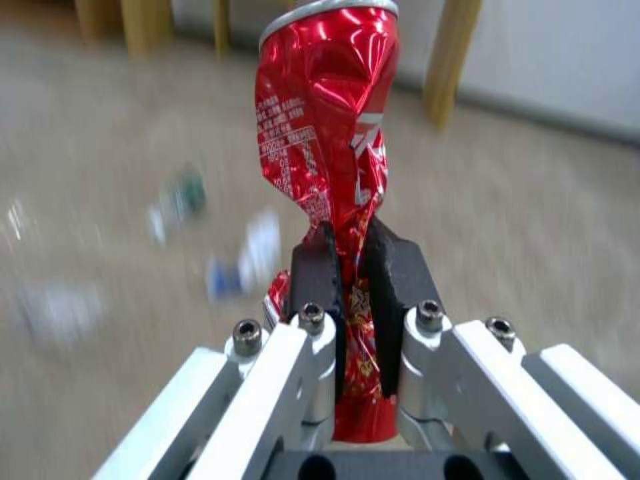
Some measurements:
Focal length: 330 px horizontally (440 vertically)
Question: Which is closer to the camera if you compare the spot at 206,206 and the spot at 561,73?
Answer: The spot at 206,206

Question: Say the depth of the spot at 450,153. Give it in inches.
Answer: Approximately 50 inches

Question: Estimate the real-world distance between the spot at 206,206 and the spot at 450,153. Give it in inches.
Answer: Approximately 37 inches

